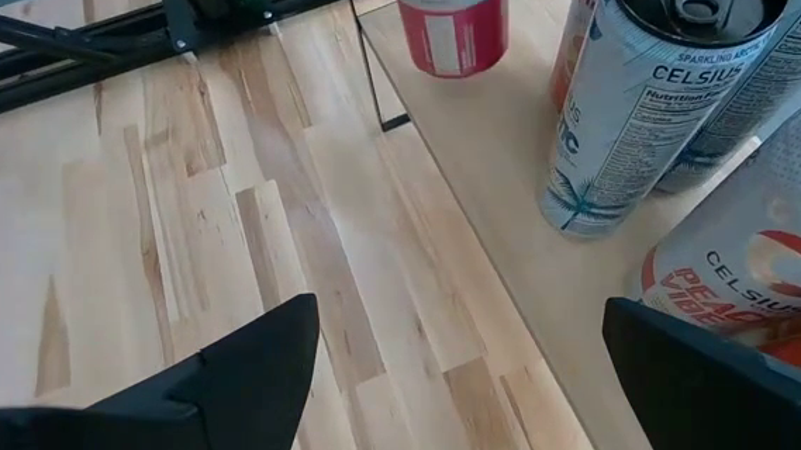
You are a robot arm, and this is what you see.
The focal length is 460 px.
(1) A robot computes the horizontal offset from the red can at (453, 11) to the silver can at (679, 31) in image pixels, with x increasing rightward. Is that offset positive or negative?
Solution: positive
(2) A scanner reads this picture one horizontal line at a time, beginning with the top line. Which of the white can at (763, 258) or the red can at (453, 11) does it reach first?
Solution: the red can
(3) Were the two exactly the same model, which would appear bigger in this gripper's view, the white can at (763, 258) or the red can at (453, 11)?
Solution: the white can
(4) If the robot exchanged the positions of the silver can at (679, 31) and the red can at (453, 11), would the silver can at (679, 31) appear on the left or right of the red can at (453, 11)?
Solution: left
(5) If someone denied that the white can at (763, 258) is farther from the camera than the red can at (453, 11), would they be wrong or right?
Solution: right
